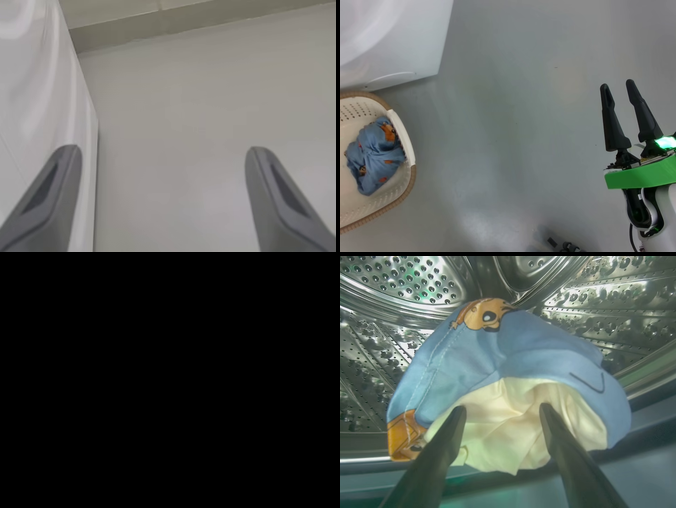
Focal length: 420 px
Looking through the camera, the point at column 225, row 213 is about 25.0 inches away.
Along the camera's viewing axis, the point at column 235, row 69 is 37.0 inches out.
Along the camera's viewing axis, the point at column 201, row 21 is 43.8 inches out.
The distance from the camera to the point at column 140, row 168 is 29.2 inches.
